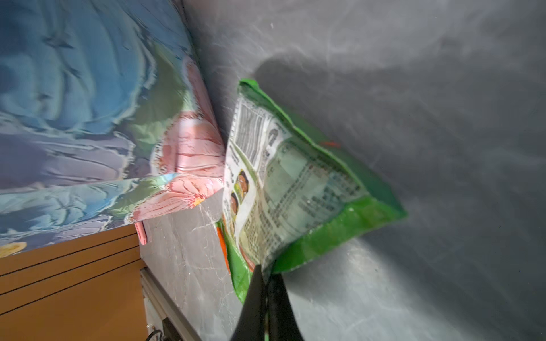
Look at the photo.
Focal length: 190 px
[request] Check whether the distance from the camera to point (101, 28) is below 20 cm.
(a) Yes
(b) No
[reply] a
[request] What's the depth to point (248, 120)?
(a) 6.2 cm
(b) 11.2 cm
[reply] b
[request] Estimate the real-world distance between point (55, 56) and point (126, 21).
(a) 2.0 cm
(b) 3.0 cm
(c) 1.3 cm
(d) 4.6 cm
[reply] d
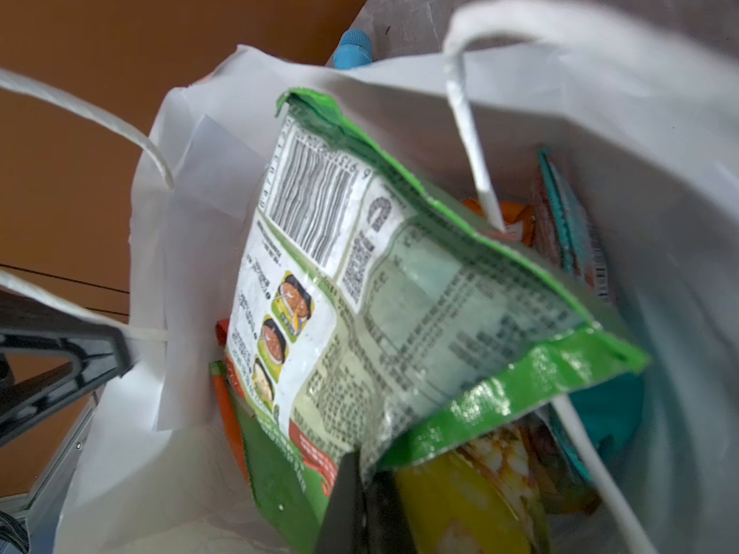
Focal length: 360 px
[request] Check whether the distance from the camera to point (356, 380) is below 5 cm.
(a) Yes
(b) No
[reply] b
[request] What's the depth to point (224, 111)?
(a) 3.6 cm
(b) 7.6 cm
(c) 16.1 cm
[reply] c
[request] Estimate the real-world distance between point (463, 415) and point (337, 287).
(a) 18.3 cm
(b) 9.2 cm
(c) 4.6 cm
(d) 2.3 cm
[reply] c
